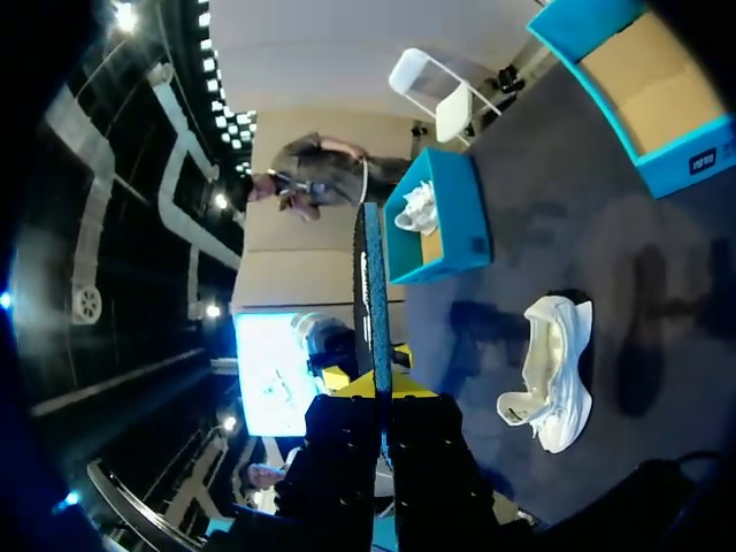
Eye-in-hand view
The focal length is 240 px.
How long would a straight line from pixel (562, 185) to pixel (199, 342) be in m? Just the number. 5.77
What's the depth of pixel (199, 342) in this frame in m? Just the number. 3.94
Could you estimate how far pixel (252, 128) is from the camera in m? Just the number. 3.35
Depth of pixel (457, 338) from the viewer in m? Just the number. 0.69
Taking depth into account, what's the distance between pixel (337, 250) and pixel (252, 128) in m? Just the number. 3.36
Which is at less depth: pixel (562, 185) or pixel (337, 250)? pixel (562, 185)
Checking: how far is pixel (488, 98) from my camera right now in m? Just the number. 1.23
